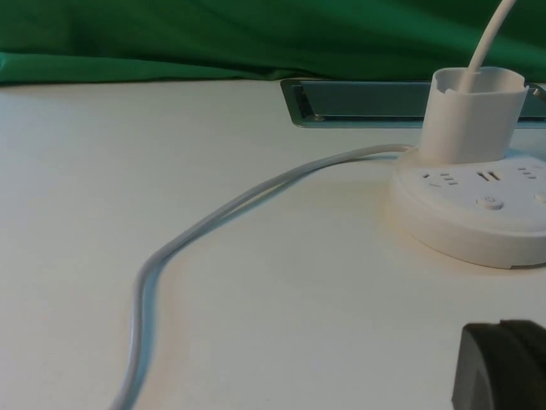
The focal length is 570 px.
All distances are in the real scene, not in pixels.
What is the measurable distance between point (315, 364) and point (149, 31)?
411mm

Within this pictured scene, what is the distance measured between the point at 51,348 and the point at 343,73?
1.401 feet

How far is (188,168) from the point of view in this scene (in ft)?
1.466

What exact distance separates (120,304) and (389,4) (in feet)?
1.368

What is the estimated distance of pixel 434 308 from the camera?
0.323 m

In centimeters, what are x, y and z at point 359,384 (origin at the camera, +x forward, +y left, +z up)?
(27.4, -4.2, -8.7)

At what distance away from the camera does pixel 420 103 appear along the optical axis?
565 millimetres

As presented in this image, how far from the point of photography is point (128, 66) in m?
0.580

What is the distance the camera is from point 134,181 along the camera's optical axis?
426 mm

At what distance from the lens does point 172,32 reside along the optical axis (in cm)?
57.8

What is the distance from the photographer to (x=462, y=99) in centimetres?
37.5

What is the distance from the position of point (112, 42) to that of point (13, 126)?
14.4 centimetres

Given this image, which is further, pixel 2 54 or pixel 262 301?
pixel 2 54

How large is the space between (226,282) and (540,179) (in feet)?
0.736

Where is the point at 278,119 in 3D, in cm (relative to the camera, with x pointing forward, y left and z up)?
(53.2, -0.5, 8.0)

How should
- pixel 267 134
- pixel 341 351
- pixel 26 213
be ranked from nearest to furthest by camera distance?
1. pixel 341 351
2. pixel 26 213
3. pixel 267 134

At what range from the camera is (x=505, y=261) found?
35.0 cm

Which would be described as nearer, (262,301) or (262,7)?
(262,301)

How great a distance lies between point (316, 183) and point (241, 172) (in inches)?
2.31

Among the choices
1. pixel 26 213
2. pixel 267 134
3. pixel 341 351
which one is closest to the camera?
pixel 341 351

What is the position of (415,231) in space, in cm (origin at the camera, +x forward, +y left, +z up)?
(37.5, -9.4, -1.8)

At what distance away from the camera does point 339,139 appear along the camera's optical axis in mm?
501

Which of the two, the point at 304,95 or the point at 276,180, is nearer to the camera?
the point at 276,180
